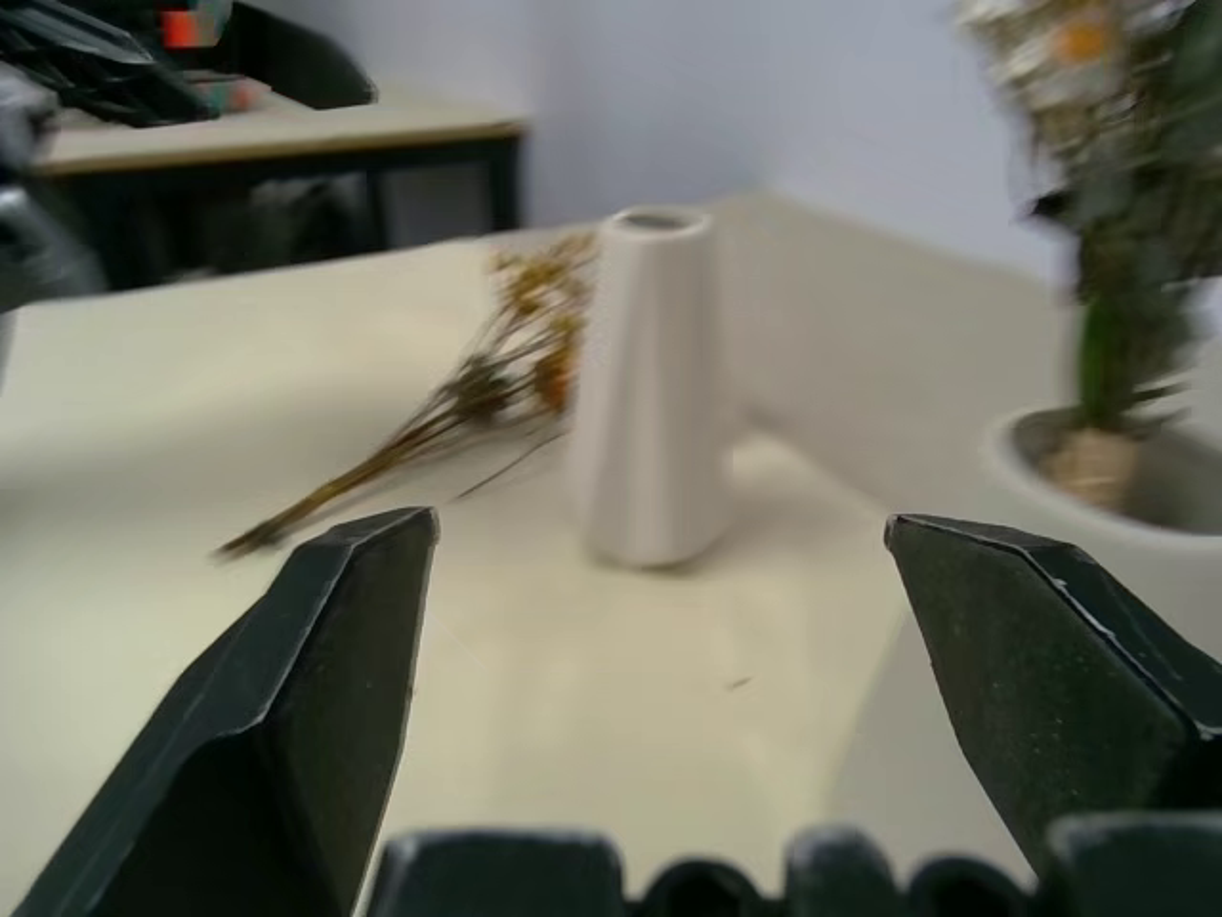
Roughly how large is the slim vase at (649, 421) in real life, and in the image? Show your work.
Actual size ≈ 14.7 cm
Endpoints: (649, 209), (649, 566)
Apparent size = 566 - 209 = 357 px
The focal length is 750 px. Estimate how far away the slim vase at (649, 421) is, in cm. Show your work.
Depth = focal length × actual size / apparent size = 750 × 14.7 / 357 = 30.9 cm
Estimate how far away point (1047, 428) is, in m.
0.170
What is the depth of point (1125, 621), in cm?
6.7
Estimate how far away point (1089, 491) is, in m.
0.163
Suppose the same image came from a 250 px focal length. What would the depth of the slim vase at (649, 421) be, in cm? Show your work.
Depth = focal length × actual size / apparent size = 250 × 14.7 / 357 = 10.3 cm
